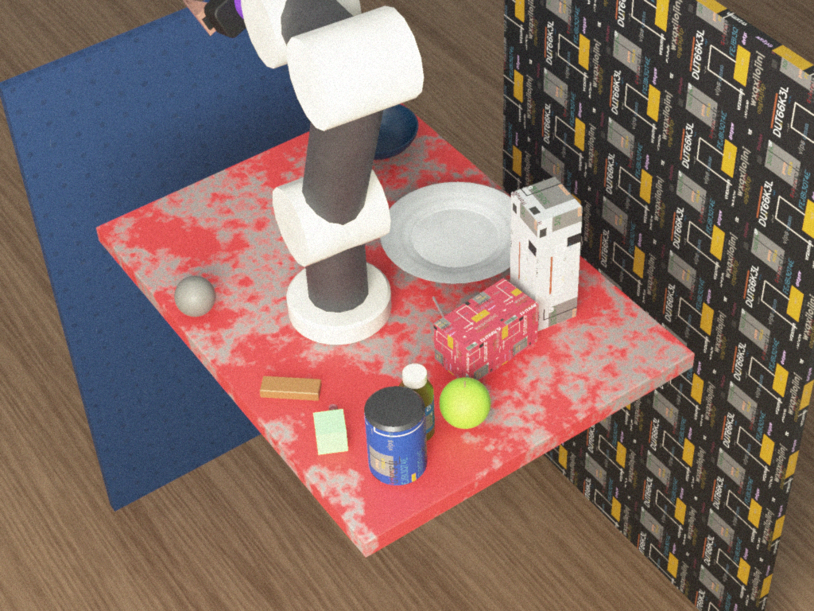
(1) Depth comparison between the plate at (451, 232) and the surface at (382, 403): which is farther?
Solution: the plate at (451, 232)
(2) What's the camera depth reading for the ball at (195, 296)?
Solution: around 2.15 metres
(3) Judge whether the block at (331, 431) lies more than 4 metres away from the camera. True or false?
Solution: false
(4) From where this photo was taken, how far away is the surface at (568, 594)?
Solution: around 2.96 metres
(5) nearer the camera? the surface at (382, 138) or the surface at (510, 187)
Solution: the surface at (382, 138)
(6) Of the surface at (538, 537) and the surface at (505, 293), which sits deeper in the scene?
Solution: the surface at (538, 537)
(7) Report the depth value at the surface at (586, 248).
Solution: around 2.70 metres
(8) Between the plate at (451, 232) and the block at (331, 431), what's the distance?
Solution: around 0.43 metres
